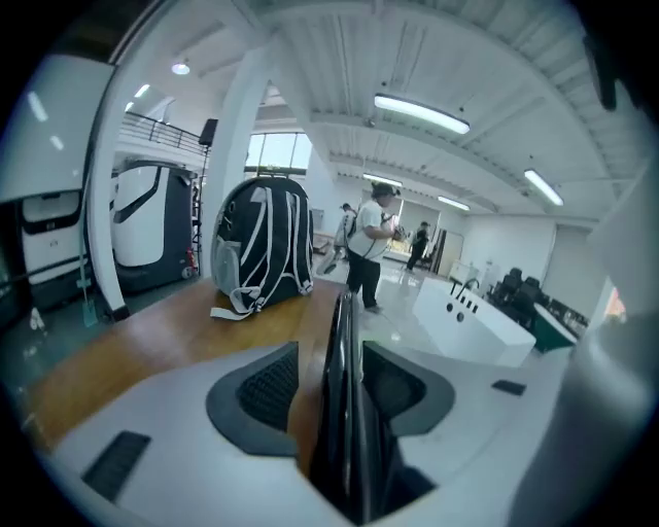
Estimate the distance between the camera and the spot at (217, 246). -> 38.3 cm
What's the distance from my viewpoint to the spot at (198, 340)? -> 28.0 cm
Tell me the distance from the viewpoint to the spot at (214, 307). -> 40.8 cm
Can you see whether the spot at (445, 186) or the spot at (413, 146) is farther from the camera? -> The spot at (445, 186)
Judge whether the spot at (285, 184) lies more than 60 cm away from the camera. -> No
What's the range from the camera to the spot at (227, 234)? -> 36.4 cm
